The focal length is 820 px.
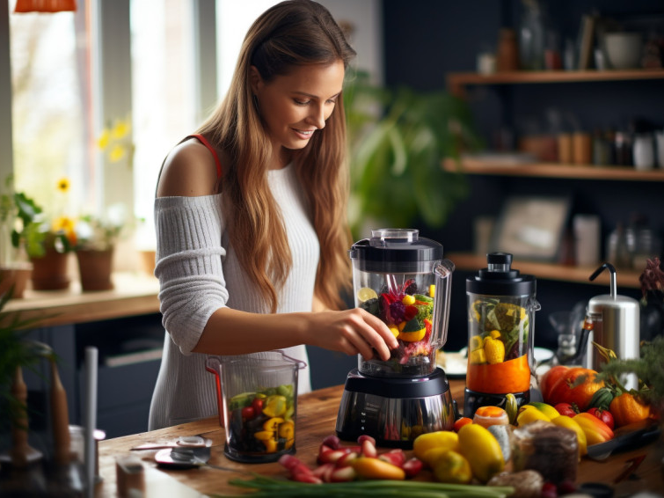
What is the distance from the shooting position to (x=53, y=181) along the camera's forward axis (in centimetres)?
343

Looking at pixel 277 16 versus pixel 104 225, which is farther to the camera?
pixel 104 225

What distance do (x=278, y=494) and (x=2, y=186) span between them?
2.50 metres

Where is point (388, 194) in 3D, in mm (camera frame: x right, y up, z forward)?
(280, 273, 4088)

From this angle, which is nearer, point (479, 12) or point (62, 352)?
point (62, 352)

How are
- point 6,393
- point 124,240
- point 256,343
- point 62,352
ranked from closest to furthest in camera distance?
point 6,393 < point 256,343 < point 62,352 < point 124,240

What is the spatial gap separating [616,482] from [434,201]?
2845 millimetres

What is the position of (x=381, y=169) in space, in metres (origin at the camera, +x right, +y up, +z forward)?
(0.24, 0.39, 4.05)

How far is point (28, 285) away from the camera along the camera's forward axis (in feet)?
10.4

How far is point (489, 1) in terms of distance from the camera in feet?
13.7

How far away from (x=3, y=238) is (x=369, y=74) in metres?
2.08

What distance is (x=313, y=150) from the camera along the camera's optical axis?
193 cm

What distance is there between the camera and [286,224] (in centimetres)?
184

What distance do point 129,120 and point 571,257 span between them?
210 cm

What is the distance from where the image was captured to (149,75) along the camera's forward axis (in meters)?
3.72

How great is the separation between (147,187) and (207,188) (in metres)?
2.18

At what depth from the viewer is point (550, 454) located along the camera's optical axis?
4.03 feet

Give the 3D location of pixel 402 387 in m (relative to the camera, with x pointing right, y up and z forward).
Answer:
(0.13, -0.25, 1.47)

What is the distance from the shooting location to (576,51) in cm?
377

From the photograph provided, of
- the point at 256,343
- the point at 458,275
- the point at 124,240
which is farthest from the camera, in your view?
the point at 458,275

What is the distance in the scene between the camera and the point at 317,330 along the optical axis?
145 cm

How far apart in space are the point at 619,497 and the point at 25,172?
9.23 feet

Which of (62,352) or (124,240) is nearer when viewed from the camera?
(62,352)
